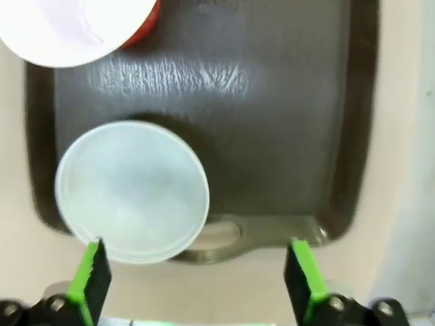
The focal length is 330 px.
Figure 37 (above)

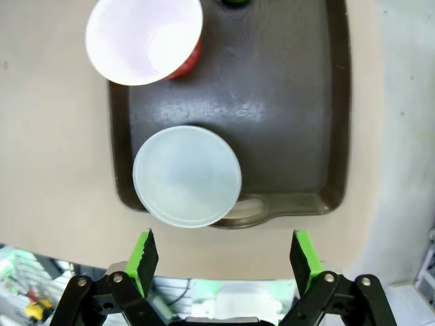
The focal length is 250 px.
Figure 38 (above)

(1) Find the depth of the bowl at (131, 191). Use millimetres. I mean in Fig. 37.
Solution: 272
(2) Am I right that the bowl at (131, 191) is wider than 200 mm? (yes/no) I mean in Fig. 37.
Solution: no
